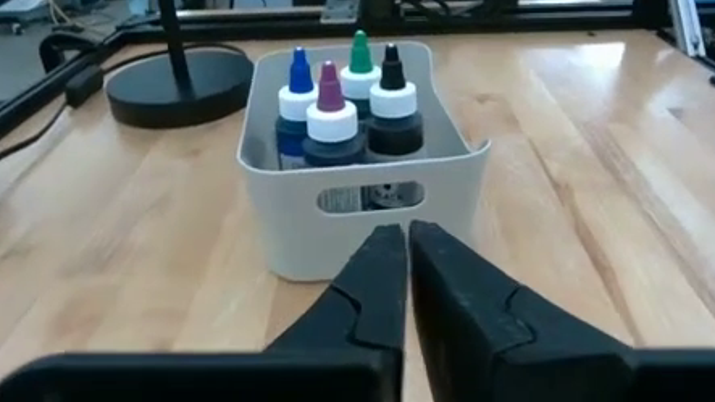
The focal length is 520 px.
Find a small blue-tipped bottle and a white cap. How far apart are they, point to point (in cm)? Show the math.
Small blue-tipped bottle: at (296, 97), depth ≈ 30.2 cm
White cap: at (393, 104), depth ≈ 30.0 cm
Difference in the image plane ≈ 5.6 cm
Depth difference = 30.2 - 30.0 = 0.2 cm
Distance = √(difference in the image plane² + depth difference²) = √(5.6² + 0.2²) = 5.6 cm
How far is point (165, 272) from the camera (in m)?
0.324
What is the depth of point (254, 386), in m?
0.035
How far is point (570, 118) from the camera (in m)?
0.478
